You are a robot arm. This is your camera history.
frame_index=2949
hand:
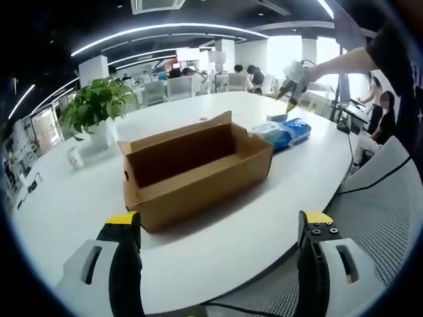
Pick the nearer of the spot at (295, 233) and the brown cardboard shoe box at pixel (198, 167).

the spot at (295, 233)

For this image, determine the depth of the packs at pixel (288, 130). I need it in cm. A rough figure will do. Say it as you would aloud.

forty-one centimetres

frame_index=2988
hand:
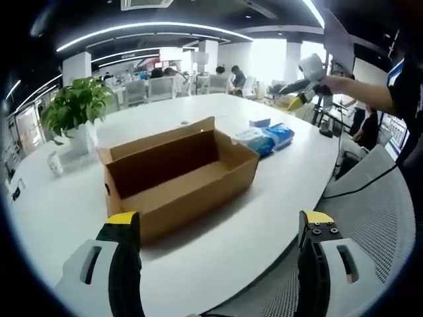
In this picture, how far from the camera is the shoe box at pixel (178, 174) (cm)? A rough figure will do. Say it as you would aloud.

thirty-four centimetres

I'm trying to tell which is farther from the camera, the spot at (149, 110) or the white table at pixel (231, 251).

the spot at (149, 110)

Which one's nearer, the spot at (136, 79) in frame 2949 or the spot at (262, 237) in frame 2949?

the spot at (262, 237) in frame 2949

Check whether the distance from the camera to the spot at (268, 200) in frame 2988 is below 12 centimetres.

no

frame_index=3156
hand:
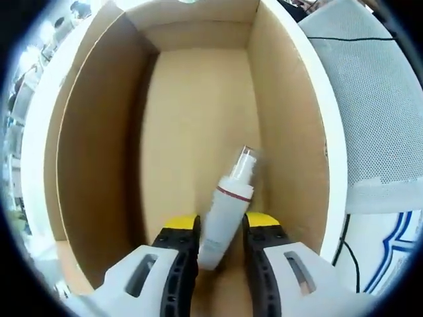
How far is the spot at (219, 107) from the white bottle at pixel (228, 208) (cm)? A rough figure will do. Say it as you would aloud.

ten centimetres

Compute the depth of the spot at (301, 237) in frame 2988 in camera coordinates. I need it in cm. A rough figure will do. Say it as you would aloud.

eight centimetres

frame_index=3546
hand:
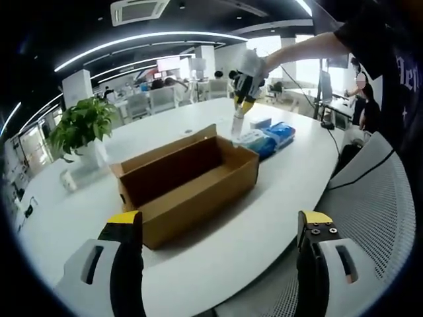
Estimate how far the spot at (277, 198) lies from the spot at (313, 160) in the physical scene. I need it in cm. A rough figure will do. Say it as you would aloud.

twenty-three centimetres

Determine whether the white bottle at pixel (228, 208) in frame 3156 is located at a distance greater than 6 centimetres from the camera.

yes

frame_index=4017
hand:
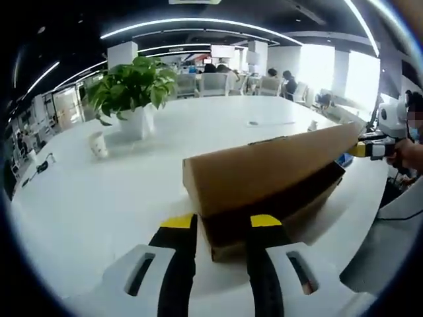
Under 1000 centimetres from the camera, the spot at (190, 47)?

yes

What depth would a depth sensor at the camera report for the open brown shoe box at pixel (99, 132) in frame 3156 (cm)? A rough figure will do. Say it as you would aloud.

nine centimetres

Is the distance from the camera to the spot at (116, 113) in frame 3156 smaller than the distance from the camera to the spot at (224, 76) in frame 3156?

yes

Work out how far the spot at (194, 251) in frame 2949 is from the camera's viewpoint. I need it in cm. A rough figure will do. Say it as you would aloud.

eighteen centimetres

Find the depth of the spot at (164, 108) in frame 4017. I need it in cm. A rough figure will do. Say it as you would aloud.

eighty centimetres

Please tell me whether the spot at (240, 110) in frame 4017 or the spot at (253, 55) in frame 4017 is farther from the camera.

the spot at (253, 55) in frame 4017

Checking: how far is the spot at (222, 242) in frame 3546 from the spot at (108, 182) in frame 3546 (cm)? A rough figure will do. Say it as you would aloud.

forty-two centimetres

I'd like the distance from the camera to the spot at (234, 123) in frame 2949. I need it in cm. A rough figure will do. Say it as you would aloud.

thirty-seven centimetres

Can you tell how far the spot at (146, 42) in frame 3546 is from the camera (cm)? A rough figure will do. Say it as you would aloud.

three hundred forty-four centimetres

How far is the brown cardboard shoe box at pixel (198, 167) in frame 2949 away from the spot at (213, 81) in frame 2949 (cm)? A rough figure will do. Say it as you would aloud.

three hundred eighty centimetres

